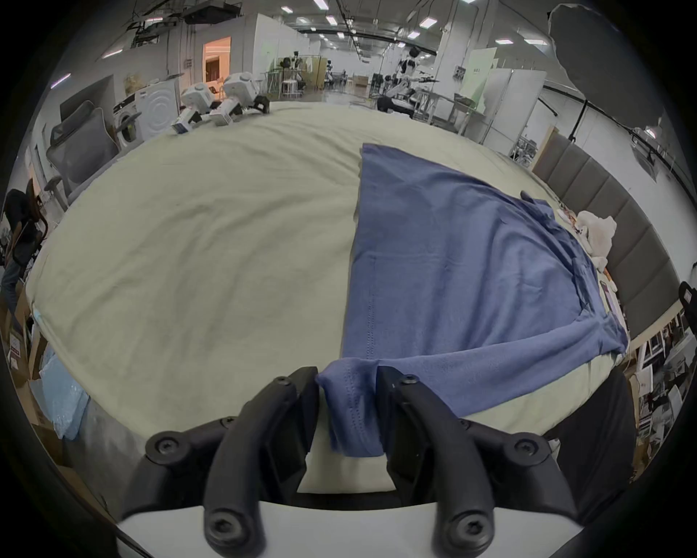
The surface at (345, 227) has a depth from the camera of 20.1 centimeters.
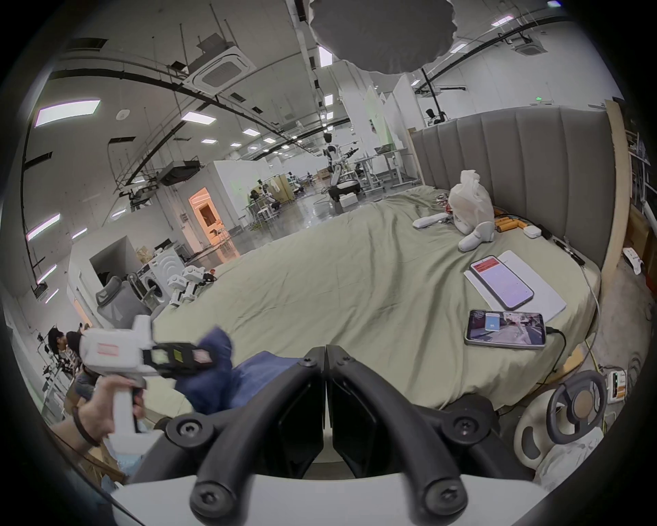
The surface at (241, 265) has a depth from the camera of 110.1 centimeters.
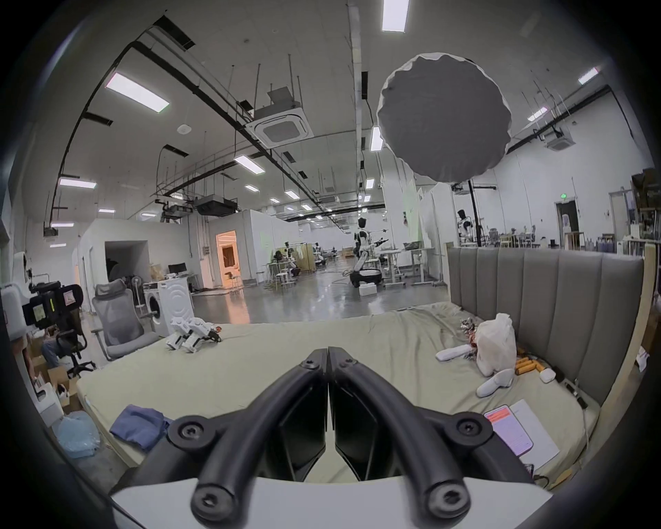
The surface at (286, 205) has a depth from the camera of 775.6 centimeters.
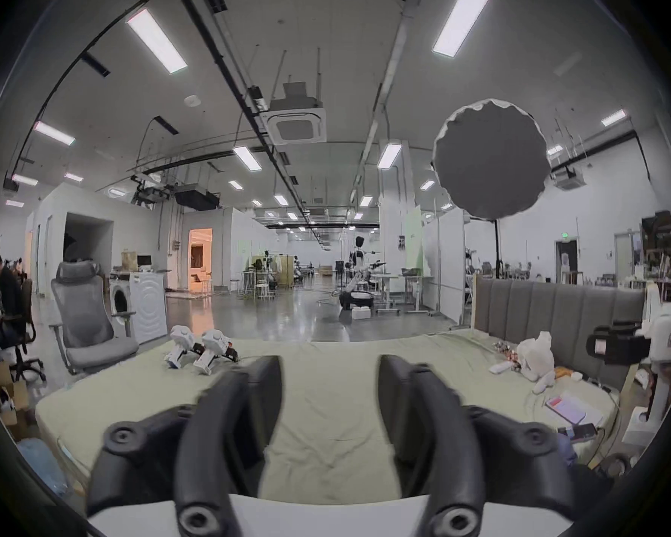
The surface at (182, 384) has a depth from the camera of 60.7 centimeters.
